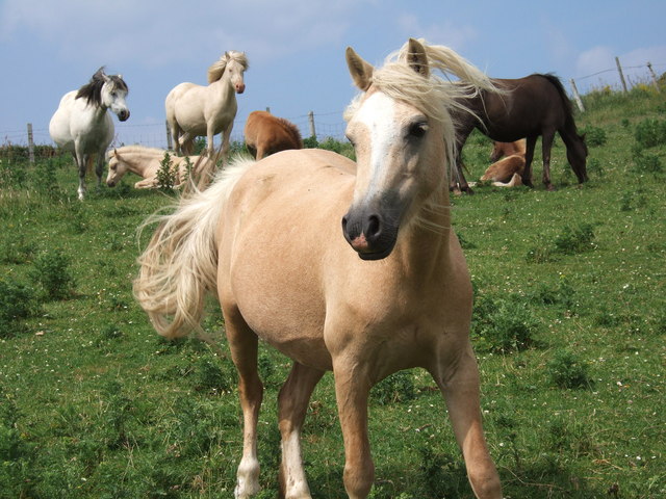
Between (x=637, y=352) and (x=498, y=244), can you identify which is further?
(x=498, y=244)

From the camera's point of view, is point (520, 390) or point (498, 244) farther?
point (498, 244)

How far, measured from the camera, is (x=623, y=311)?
24.6 feet

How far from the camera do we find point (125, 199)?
1507 cm

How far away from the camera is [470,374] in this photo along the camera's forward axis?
3566 millimetres

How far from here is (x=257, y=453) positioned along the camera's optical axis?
5.05m

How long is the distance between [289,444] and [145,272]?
6.30 feet

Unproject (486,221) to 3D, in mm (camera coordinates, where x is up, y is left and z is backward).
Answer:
(405, -2256, -11992)

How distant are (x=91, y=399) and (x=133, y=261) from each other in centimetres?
450

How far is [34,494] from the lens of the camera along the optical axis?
453 centimetres

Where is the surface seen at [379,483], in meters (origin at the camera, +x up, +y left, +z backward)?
(-1.30, -0.26, -4.53)

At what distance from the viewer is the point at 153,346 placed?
750 cm

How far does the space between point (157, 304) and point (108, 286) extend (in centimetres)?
404

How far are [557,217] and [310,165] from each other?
7.89 meters

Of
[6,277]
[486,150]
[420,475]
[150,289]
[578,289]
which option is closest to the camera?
[420,475]

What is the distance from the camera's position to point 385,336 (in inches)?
136

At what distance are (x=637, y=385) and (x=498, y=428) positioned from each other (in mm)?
1301

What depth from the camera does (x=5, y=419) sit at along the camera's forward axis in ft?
17.4

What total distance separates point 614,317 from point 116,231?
7680 mm

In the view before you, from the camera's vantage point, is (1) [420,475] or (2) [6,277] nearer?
(1) [420,475]

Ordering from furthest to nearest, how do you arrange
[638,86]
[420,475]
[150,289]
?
[638,86] → [150,289] → [420,475]

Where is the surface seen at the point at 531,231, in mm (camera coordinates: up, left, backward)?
(250, -2722, -11203)

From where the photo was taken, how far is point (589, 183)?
14469 millimetres
